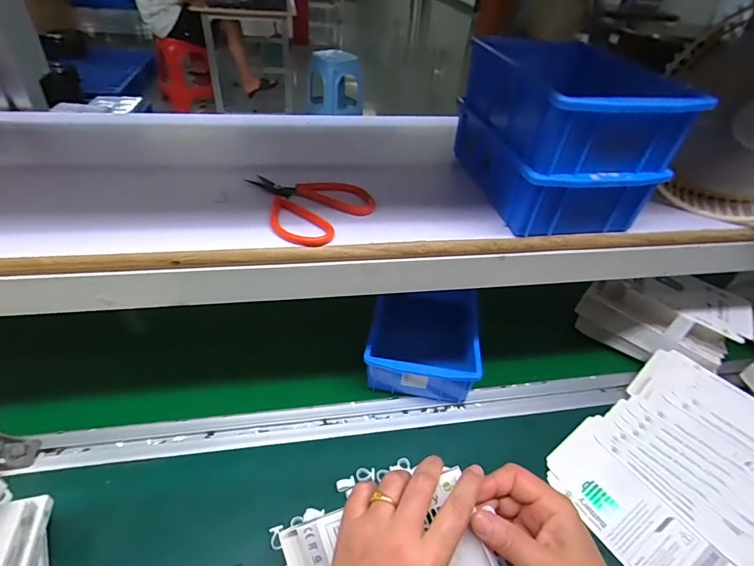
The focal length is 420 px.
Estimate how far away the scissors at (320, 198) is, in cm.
39.8
